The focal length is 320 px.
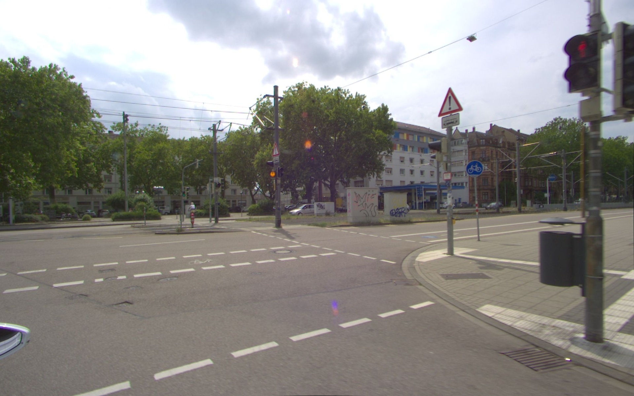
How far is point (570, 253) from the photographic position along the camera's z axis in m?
3.62

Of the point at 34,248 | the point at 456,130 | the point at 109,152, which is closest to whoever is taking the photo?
the point at 456,130

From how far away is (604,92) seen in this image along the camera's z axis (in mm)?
3489

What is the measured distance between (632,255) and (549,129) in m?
88.5

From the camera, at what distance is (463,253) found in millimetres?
9375

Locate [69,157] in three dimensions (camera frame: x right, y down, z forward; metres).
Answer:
(-28.92, -5.17, 37.86)

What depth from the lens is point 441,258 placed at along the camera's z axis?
878 centimetres

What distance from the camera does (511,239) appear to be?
42.0 ft

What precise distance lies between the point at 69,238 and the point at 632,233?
24137 millimetres

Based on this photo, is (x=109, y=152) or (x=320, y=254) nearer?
(x=320, y=254)

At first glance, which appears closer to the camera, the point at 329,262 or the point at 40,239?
the point at 329,262

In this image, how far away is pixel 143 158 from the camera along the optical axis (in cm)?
5898

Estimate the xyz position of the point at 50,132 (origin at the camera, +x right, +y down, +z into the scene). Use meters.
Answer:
(-25.77, -6.65, 31.26)

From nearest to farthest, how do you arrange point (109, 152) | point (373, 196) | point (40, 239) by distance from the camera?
point (40, 239) < point (373, 196) < point (109, 152)

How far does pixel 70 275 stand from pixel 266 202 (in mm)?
39261

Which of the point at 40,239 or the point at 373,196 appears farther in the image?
the point at 373,196

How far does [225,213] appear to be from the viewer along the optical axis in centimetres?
4220

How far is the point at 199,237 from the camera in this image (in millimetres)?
13605

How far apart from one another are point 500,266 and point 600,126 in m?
4.68

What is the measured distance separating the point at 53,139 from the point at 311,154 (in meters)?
31.8

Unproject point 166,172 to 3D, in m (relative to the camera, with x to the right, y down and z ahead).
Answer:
(-28.21, -5.72, 60.62)

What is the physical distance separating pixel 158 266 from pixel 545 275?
27.8ft

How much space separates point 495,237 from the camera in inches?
536
